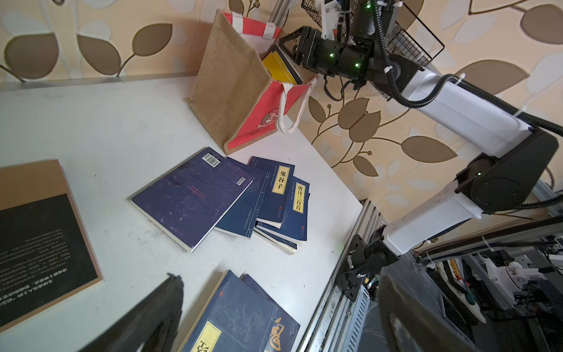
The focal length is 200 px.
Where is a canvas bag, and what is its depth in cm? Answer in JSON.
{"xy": [239, 100], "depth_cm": 45.9}
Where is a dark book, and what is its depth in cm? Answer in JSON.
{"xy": [270, 215], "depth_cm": 46.0}
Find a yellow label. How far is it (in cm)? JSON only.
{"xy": [278, 189], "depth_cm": 51.1}
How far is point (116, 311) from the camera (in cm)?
29.2
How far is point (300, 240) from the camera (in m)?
0.476
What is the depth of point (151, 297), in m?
0.076
